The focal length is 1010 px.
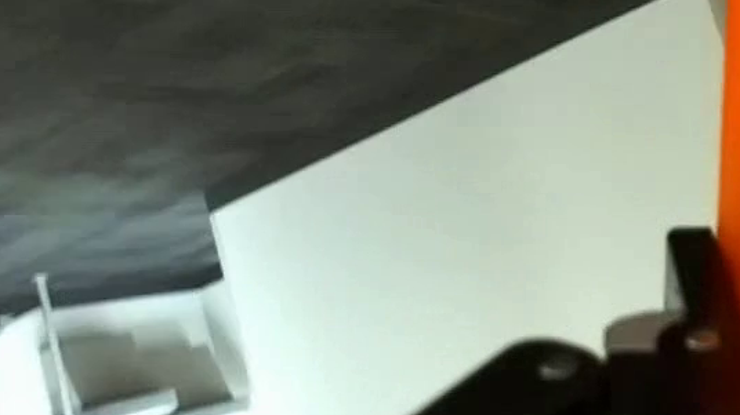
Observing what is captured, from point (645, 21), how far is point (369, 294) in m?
1.609

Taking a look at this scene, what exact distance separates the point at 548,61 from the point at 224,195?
1703mm

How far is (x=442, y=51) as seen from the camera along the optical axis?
347.2 cm

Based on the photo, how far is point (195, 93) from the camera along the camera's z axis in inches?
130.51

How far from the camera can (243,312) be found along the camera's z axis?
187.94 inches

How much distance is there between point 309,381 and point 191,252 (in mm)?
1475

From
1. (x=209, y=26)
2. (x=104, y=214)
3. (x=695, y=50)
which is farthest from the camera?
(x=104, y=214)

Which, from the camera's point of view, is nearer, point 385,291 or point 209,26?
point 209,26

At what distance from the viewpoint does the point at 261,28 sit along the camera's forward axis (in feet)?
9.610

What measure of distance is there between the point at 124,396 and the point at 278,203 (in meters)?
2.018

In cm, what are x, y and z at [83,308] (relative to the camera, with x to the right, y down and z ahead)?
(-154.3, 55.5, 608.3)

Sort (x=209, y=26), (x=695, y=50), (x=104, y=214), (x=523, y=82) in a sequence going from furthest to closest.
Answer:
1. (x=104, y=214)
2. (x=523, y=82)
3. (x=695, y=50)
4. (x=209, y=26)

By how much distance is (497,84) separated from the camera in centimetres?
386.3

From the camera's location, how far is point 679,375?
116mm

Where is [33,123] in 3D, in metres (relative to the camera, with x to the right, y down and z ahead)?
(-0.968, -0.253, 3.261)

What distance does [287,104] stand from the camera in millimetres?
3668

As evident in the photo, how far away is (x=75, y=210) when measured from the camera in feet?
14.190

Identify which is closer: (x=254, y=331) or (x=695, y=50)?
(x=695, y=50)

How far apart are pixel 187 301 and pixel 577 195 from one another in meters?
3.493

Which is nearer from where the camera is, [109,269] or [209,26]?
[209,26]

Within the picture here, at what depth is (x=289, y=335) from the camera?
4.579 m

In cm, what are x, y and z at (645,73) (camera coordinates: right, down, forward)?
(96.3, -47.4, 345.5)

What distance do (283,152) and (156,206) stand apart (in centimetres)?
66.9
